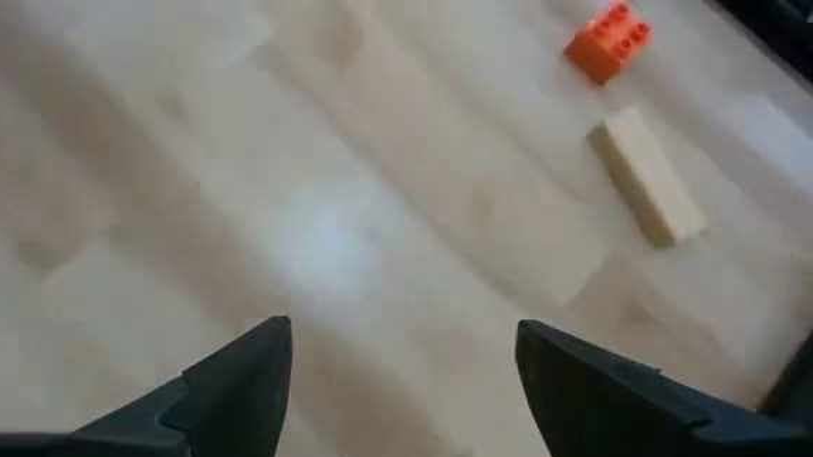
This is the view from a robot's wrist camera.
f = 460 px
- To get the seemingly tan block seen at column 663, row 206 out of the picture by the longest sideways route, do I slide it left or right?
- left
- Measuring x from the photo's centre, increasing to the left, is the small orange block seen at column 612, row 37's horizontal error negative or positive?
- negative
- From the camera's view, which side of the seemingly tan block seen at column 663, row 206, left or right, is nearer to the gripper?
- left
